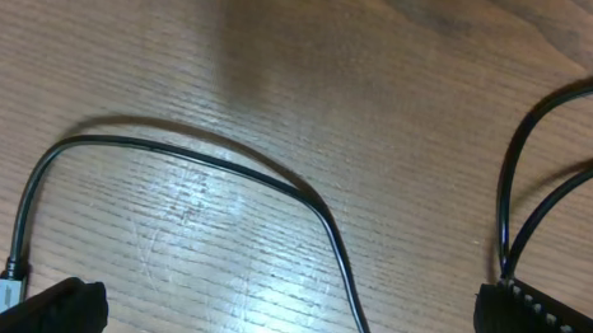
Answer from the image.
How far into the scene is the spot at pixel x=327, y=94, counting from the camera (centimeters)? Around 17.5 centimeters
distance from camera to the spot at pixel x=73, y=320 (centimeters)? Around 8.5 centimeters
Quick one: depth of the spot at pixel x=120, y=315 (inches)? Around 8.1 inches
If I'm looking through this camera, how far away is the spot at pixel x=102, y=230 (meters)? Around 0.193 meters
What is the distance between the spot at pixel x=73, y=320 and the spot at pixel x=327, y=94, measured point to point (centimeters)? Around 12.4 centimeters
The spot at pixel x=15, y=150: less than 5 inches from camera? No
